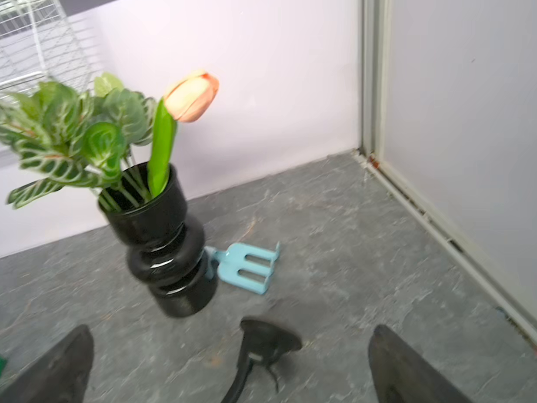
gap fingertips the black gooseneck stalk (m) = 0.23
